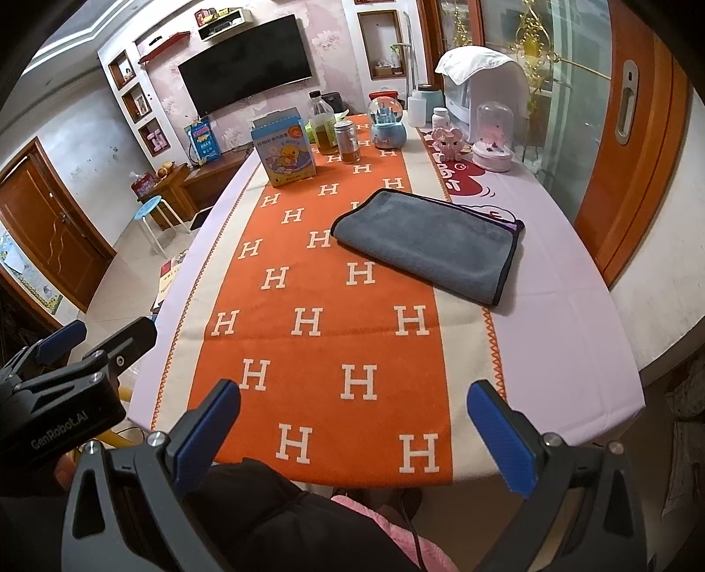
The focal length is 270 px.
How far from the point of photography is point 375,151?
2.277ft

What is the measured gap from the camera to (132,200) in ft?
8.952

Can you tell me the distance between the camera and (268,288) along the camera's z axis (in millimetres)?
443

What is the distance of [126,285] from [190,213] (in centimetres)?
96.2

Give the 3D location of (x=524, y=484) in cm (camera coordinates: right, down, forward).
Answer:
(5.6, 6.3, 5.6)

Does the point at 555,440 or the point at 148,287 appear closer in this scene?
the point at 555,440

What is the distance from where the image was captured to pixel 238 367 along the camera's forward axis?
35.9 cm

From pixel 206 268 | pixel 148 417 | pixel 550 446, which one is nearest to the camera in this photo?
pixel 550 446

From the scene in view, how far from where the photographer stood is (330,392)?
1.032 feet

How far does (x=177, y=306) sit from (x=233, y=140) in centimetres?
236.4

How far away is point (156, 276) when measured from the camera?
186.6cm

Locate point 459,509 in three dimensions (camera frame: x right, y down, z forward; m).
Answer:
(0.384, 0.792, 0.659)

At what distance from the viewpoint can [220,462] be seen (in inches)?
10.76

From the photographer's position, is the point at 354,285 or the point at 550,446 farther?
the point at 354,285

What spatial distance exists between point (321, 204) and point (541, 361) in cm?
50.5

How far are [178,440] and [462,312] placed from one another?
0.353 metres

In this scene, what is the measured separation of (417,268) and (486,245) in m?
0.132

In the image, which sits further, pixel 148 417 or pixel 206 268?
pixel 206 268

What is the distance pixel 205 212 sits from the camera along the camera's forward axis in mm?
2251

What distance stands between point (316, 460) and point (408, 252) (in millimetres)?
319

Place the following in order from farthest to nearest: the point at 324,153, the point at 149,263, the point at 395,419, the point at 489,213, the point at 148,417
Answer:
the point at 149,263, the point at 324,153, the point at 489,213, the point at 148,417, the point at 395,419

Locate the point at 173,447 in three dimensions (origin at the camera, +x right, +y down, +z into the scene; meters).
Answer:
(-0.058, 0.051, 0.061)

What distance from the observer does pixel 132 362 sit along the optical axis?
0.326 ft
